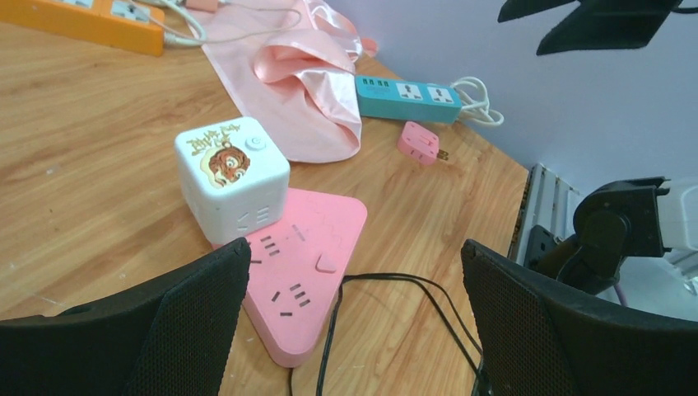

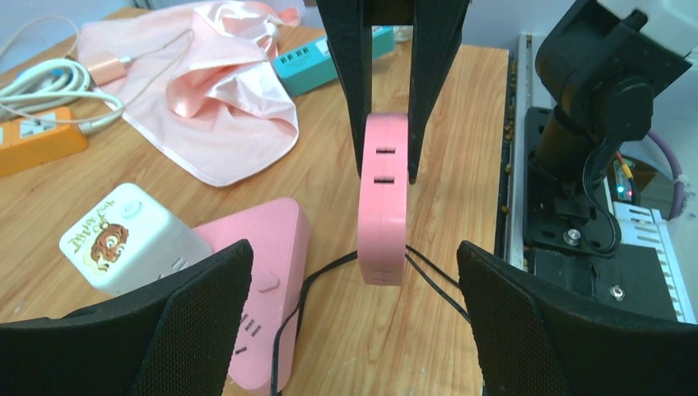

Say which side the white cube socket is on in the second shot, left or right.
Left
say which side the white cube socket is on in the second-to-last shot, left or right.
Left
